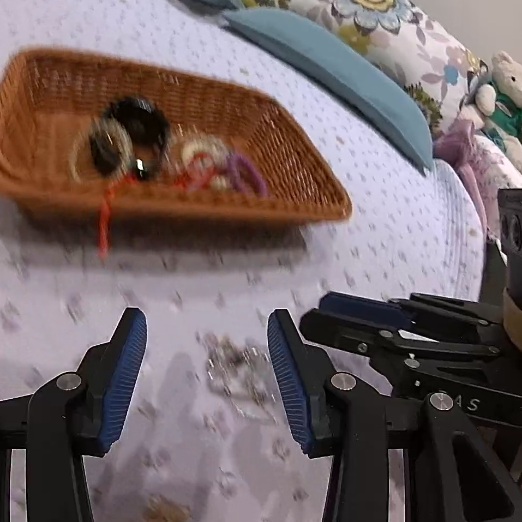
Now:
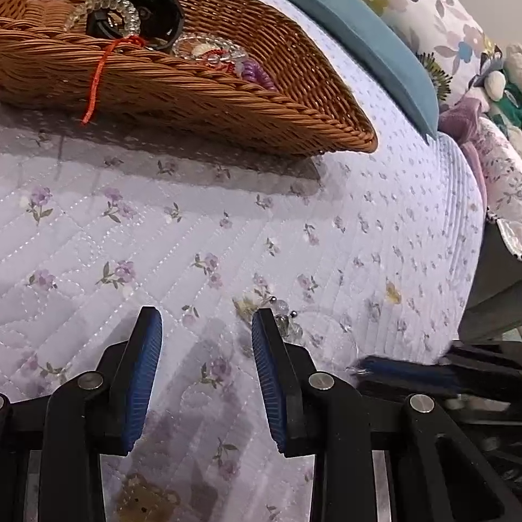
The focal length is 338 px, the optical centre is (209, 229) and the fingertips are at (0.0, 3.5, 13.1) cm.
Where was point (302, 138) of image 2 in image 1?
[281, 221]
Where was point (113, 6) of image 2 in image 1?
[109, 133]
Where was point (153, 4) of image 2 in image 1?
[143, 118]
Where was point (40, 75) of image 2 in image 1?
[60, 209]
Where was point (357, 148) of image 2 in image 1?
[336, 219]
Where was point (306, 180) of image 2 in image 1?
[292, 250]
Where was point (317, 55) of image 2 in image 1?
[297, 132]
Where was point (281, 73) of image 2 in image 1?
[266, 152]
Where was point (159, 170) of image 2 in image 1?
[163, 266]
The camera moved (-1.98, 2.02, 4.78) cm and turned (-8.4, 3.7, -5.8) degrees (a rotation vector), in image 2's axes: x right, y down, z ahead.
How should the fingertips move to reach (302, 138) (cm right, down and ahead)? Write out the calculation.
Match in image 1: (281, 221)
Lens distortion: too large to triangulate
Estimated depth ≈ 21.2 cm
Right of the camera ≈ 6.1 cm
Down from the camera ≈ -6.0 cm
From the fingertips = (right, down, depth) - fingertips = (6.1, -6.0, 21.2) - (0.0, 3.5, 13.1) = (6.1, -9.5, 8.1) cm
Would closing now pinch that exact spot? no
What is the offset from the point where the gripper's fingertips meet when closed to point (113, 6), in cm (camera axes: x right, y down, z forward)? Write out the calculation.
Match in image 1: (109, 133)
Lens distortion: too large to triangulate
Estimated depth ≈ 15.6 cm
Right of the camera ≈ -5.5 cm
Down from the camera ≈ -12.7 cm
From the fingertips = (right, down, depth) - fingertips = (-5.5, -12.7, 15.6) - (0.0, 3.5, 13.1) = (-5.5, -16.2, 2.5) cm
Would closing now pinch that exact spot? no
